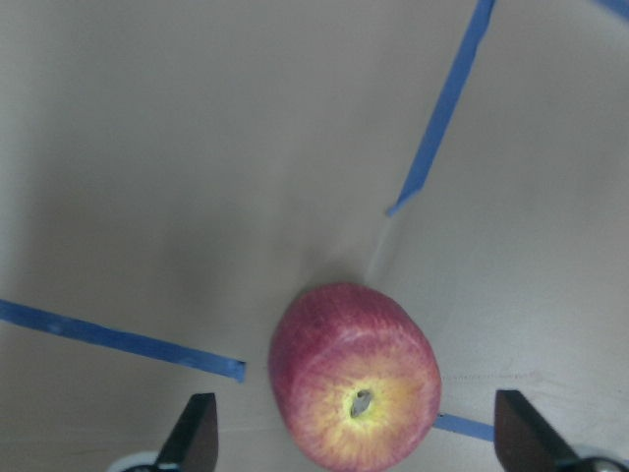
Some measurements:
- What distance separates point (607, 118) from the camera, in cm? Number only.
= 24.0
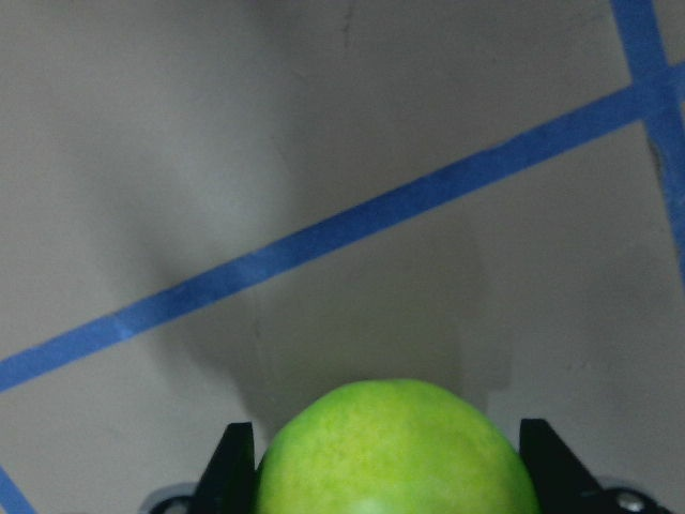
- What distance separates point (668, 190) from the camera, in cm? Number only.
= 15.8
